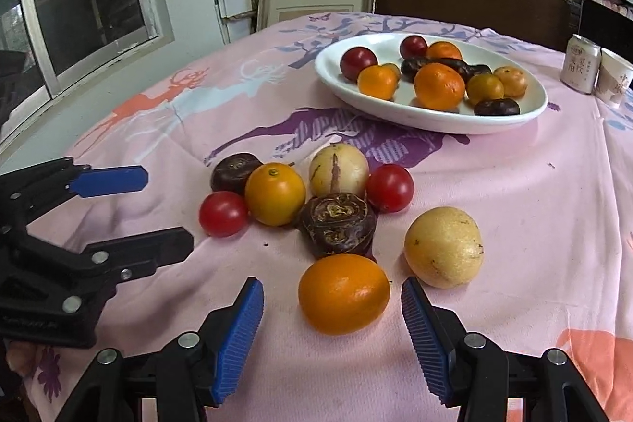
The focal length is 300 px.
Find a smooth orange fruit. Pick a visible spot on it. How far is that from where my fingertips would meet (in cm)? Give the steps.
Where the fingertips would meet: at (336, 289), depth ≈ 12.9 cm
Smooth orange fruit: at (344, 301), depth ≈ 11.4 cm
Forward = object depth - fingertip depth = 11.4 - 12.9 = -1.5 cm
Right of the fingertips ≈ 0.3 cm
Down from the fingertips ≈ 0.1 cm
Straight-line distance = √(forward² + right² + down²) = √((-1.5)² + 0.3² + 0.1²) = 1.5 cm
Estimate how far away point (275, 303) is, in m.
0.144
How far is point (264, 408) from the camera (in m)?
0.105
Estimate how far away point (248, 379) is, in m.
0.115
